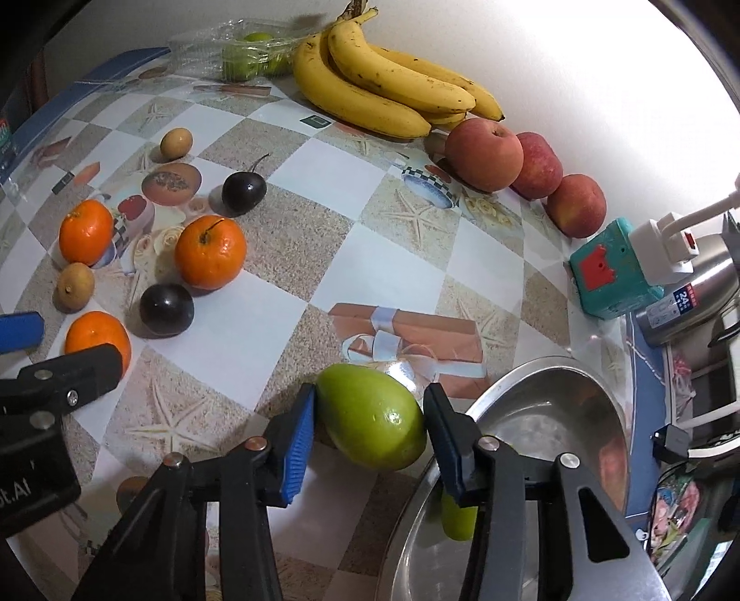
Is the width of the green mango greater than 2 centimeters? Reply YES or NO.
YES
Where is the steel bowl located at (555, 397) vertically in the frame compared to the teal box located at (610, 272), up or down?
down
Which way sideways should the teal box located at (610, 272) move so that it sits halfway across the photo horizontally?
left
